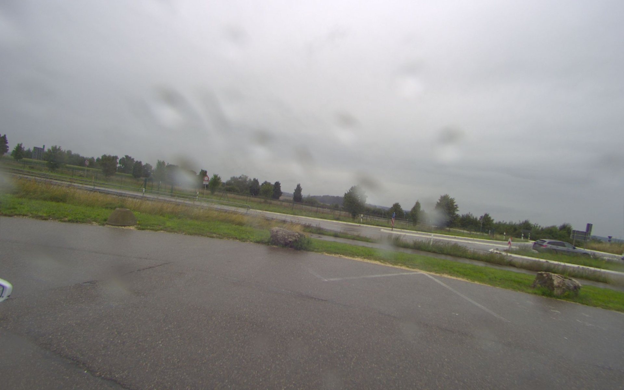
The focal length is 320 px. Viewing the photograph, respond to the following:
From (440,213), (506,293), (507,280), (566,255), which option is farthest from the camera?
(440,213)

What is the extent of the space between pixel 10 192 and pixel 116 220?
4491mm

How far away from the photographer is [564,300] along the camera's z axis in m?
6.79

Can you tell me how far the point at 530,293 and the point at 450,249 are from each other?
1462 cm

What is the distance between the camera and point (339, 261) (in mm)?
7865

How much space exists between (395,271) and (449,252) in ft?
48.7

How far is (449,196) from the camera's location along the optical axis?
49.7 meters

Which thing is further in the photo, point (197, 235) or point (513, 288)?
point (197, 235)

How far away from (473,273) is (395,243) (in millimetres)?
12627

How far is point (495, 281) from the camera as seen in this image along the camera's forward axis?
7879 mm

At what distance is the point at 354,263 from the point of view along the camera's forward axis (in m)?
7.77

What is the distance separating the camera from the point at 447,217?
160 ft

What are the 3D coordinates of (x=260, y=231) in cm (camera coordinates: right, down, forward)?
(-180, 92, 1088)

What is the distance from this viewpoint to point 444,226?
162 feet

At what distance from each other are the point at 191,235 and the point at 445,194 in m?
48.2

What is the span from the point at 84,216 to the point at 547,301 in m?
11.6

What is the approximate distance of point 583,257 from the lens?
2686 centimetres

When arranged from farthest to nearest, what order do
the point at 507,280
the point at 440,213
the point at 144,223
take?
the point at 440,213 → the point at 144,223 → the point at 507,280

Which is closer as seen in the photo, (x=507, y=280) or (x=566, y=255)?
(x=507, y=280)

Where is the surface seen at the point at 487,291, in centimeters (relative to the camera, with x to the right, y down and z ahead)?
(367, 178, 676)

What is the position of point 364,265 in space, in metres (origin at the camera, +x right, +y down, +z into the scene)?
(1.23, 1.43, 7.72)

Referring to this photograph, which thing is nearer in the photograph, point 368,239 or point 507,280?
point 507,280

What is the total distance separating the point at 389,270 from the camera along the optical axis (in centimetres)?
753
